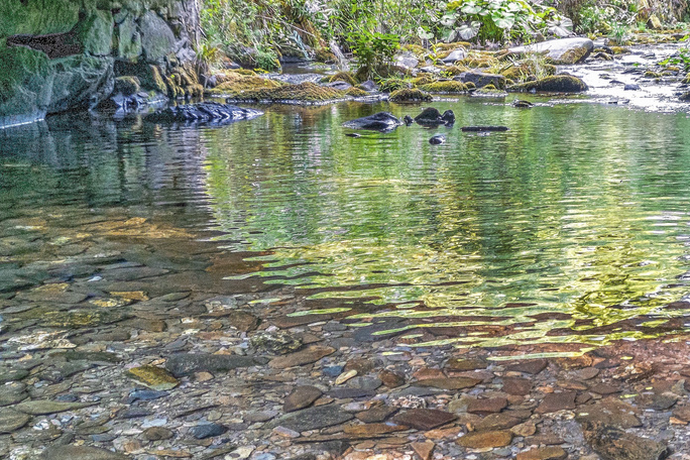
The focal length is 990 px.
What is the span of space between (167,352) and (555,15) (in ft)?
57.5

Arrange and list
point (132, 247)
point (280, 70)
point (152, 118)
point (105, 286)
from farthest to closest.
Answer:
1. point (280, 70)
2. point (152, 118)
3. point (132, 247)
4. point (105, 286)

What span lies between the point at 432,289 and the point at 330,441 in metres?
1.14

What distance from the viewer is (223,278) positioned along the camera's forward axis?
3.37 m

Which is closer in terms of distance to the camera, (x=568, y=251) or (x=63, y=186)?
(x=568, y=251)

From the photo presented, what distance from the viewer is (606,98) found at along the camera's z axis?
37.1ft

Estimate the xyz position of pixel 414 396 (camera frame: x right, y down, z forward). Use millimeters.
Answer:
(159, 369, 2244)

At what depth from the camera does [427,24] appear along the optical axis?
14265mm

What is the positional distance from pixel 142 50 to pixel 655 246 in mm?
7832

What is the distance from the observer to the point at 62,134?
820cm

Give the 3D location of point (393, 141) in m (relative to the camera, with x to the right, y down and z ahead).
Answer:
(0.37, -0.67, 7.48)

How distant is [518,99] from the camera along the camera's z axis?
37.9 feet

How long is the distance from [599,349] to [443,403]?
1.66 feet

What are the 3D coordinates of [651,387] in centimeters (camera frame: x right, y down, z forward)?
(69, 36, 219)

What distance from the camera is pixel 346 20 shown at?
12.6m

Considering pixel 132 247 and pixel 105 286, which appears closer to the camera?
pixel 105 286

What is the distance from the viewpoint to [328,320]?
2838mm

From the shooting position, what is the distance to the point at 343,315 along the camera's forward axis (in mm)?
2879

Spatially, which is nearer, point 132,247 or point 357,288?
point 357,288

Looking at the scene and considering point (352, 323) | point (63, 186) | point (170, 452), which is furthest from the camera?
point (63, 186)

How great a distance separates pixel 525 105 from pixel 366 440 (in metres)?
9.20

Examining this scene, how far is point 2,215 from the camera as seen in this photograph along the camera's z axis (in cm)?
462

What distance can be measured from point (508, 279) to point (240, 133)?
5.45m
